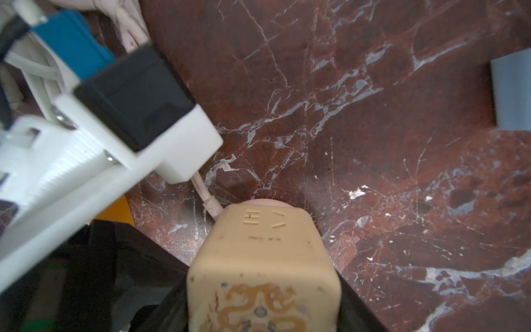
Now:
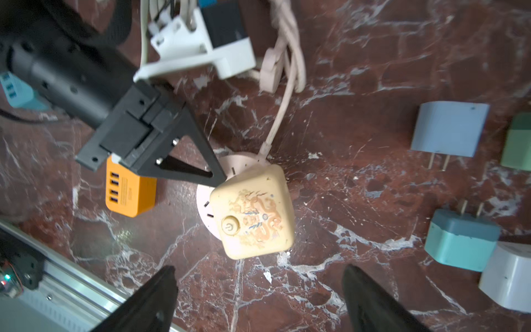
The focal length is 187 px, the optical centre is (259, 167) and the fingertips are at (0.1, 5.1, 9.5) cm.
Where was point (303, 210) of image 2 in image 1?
[370, 267]
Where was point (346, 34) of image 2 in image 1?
[340, 13]
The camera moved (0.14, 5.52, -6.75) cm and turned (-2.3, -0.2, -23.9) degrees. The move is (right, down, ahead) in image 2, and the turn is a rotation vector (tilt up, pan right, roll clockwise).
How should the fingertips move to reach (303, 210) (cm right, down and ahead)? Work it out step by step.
Same point in image 1: (370, 267)
Lens distortion: small
Without the rotation = (370, 267) rotated by (2.3, 0.2, 23.9) degrees = (321, 293)
Disparity in y = 293 - 210 = 83 px
Pixels from centre = 293 - 167 = 126 px
Depth = (focal length · move down - pixels from centre · move ahead) / disparity = (187 · 5.52 - 126 · (-6.75)) / 83 = (1032.24 - (-850.5)) / 83 = 1882.74 / 83 = 22.7 cm
Right of the camera ≈ 5.4 cm
Down from the camera ≈ 4.9 cm
Offset = (right, down, depth) - fingertips = (5.4, 4.9, 22.7) - (0.1, 5.1, 9.5) = (5.3, -0.2, 13.2) cm
Between the fingers? no
